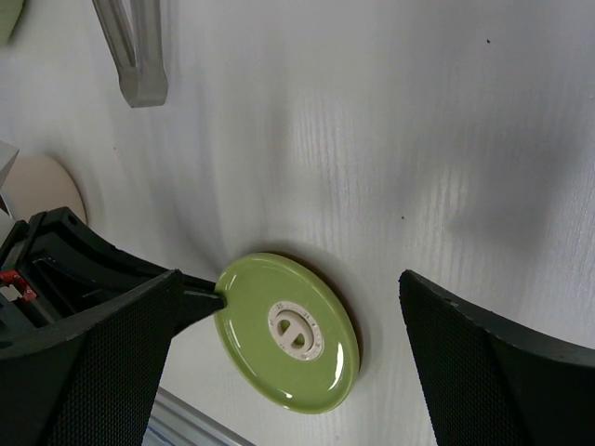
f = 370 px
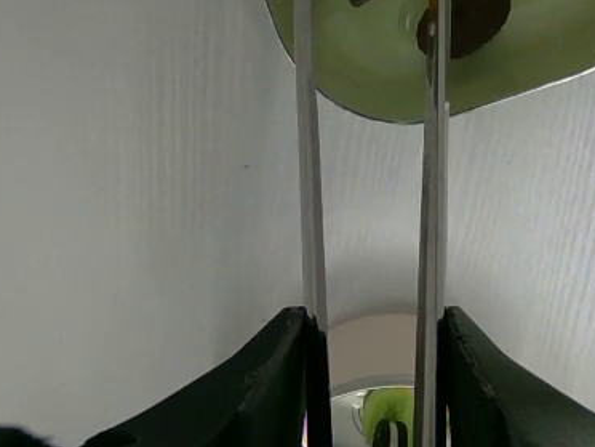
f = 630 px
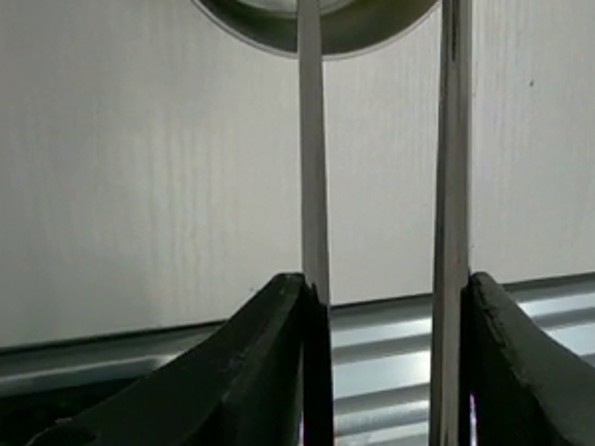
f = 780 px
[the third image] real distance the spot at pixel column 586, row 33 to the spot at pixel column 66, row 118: 23.9 cm
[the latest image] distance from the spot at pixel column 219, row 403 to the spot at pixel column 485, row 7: 29.7 cm
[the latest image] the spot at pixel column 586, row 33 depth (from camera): 35.6 cm
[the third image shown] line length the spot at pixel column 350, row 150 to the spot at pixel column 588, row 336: 18.2 cm
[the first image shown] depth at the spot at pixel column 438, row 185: 17.1 cm
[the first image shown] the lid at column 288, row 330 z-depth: 24.2 cm
